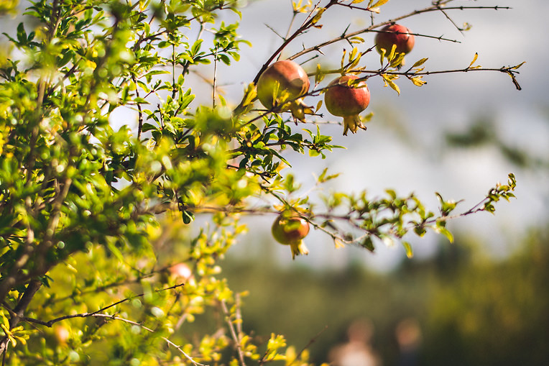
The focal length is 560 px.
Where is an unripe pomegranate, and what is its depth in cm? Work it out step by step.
Pixel: (348, 101)
Opposite edges: (342, 75), (354, 133)
Apparent size = √((354 - 342)² + (133 - 75)²) = 59 px
Real size ≈ 8.2 cm
Distance from the camera = focal length × real size / apparent size = 560 × 8.2 / 59 = 77.8 cm
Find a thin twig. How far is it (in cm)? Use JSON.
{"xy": [236, 342], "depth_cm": 91.9}
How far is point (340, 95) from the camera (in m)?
0.778
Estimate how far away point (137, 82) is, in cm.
80.2
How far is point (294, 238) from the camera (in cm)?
85.7
